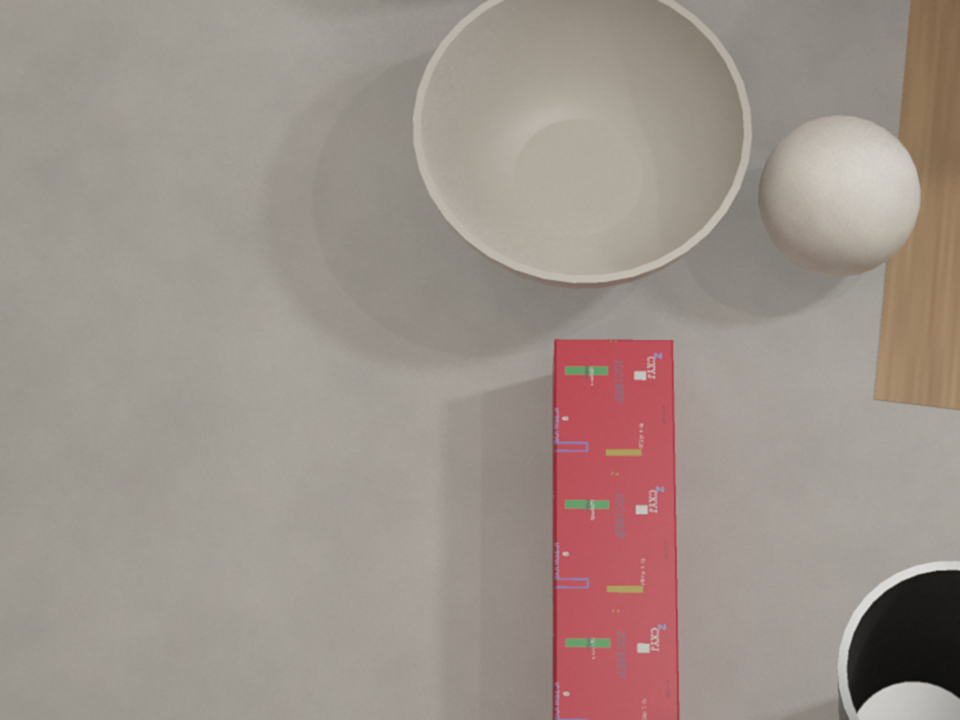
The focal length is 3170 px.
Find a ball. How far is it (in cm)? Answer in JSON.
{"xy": [839, 195], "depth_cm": 120.2}
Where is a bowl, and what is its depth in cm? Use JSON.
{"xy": [582, 136], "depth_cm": 127.3}
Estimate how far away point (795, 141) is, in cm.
121.8
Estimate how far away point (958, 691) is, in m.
1.186
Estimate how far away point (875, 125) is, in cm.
122.4
